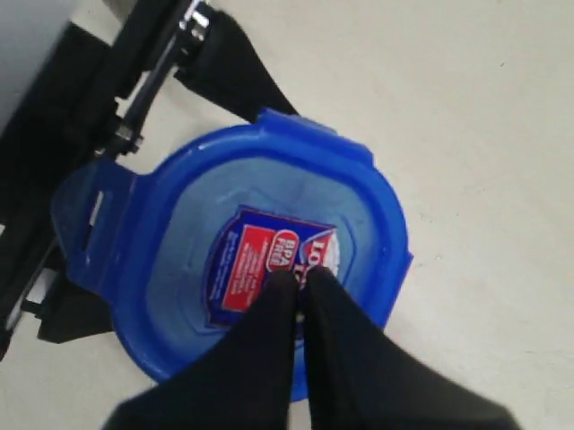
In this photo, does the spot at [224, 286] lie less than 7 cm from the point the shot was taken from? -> no
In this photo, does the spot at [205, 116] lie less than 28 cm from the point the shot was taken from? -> no
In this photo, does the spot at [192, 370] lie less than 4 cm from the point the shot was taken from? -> no
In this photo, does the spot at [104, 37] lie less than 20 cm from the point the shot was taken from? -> no
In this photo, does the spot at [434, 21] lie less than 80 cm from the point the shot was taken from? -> yes
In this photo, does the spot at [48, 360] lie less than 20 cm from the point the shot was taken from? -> no
